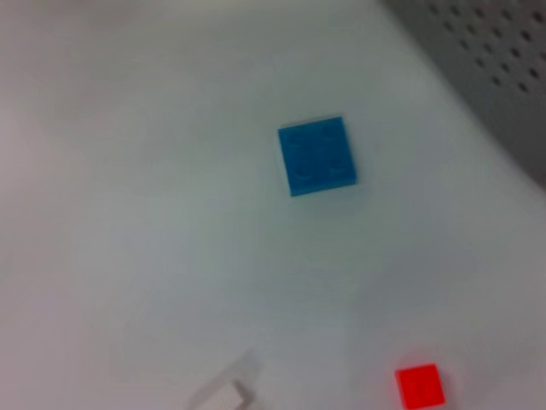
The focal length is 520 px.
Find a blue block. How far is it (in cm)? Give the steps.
Pixel: (319, 164)
Endpoints: (311, 123), (324, 188)
Size in pixels = √((324 − 311)² + (188 − 123)²) = 66 px
Real size ≈ 3.3 cm
Depth = focal length × real size ÷ size in pixels = 520 × 3.3 ÷ 66 = 26.0 cm
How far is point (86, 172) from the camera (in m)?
0.252
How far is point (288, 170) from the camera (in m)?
0.241
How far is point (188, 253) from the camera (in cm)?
23.8
